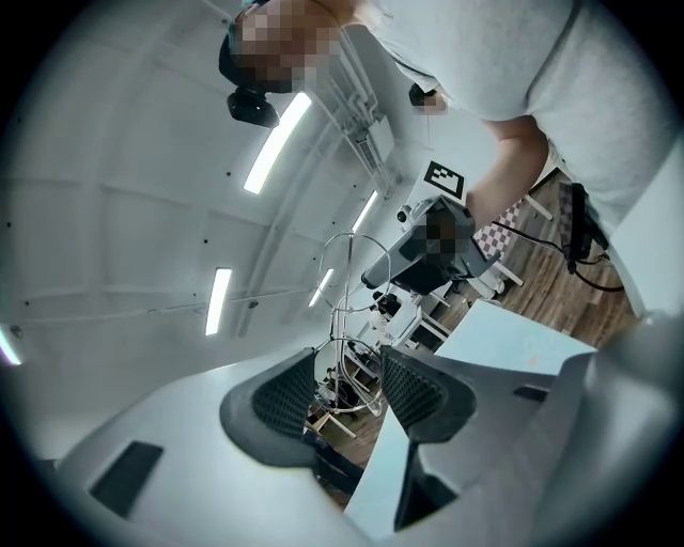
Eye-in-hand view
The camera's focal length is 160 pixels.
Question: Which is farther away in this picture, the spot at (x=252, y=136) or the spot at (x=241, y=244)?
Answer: The spot at (x=241, y=244)

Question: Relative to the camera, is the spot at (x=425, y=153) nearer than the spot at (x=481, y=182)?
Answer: No

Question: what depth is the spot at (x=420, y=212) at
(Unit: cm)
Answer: About 19 cm

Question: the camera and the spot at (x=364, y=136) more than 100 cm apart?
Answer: Yes

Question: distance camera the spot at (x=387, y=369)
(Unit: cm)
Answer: About 8 cm

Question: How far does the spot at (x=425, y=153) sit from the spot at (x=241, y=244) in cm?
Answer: About 459 cm

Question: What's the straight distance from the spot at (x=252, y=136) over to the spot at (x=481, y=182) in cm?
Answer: About 279 cm

